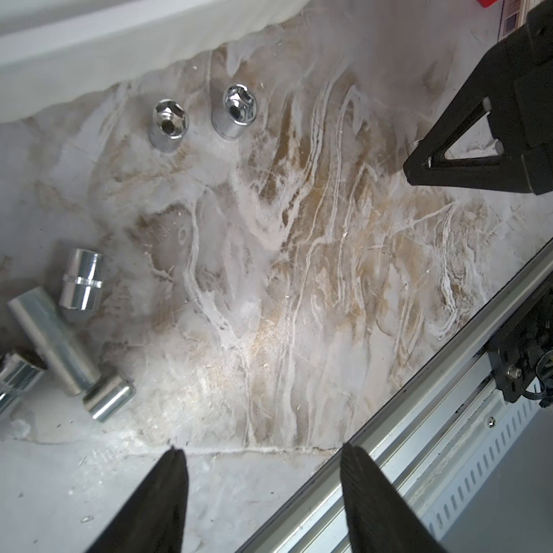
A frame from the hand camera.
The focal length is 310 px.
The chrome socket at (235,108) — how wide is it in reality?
2.6 cm
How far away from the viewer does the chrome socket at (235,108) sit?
16.5 cm
